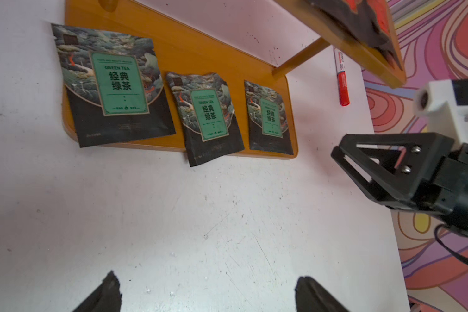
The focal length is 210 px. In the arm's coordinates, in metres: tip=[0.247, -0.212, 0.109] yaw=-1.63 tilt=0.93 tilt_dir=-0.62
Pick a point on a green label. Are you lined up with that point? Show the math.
Green label: pixel (117, 71)
Going straight down, the gripper lands at: (138, 264)
Gap right in the image ≈ -0.037 m
Gap up in the image ≈ 0.144 m
Image right, in the arm's axes = (cos(yaw), sin(yaw)) = (cos(-1.63), sin(-1.63)) = (-0.059, -0.998)
Image up, in the arm's axes = (-sin(yaw), cos(yaw)) = (0.998, -0.059)
Move = gap right × image right + gap up × image up = -0.037 × (-0.059, -0.998) + 0.144 × (0.998, -0.059) = (0.146, 0.028) m
Target = tip + move = (0.247, -0.212) + (0.146, 0.028) = (0.393, -0.184) m
Length of the move = √(0.146² + 0.028²) = 0.149 m
Lined up (within 0.02 m)? 0.149 ≥ 0.02, so no
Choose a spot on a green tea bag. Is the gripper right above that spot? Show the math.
Green tea bag: pixel (269, 128)
Going straight down, the gripper lands at: (138, 264)
Gap right in the image ≈ 0.153 m
Gap up in the image ≈ 0.147 m
Image right, in the arm's axes = (cos(yaw), sin(yaw)) = (cos(-1.63), sin(-1.63)) = (-0.059, -0.998)
Image up, in the arm's axes = (-sin(yaw), cos(yaw)) = (0.998, -0.059)
Move = gap right × image right + gap up × image up = 0.153 × (-0.059, -0.998) + 0.147 × (0.998, -0.059) = (0.138, -0.161) m
Target = tip + move = (0.247, -0.212) + (0.138, -0.161) = (0.385, -0.373) m
Length of the move = √(0.138² + (-0.161)²) = 0.212 m
Lined up (within 0.02 m)? 0.212 ≥ 0.02, so no
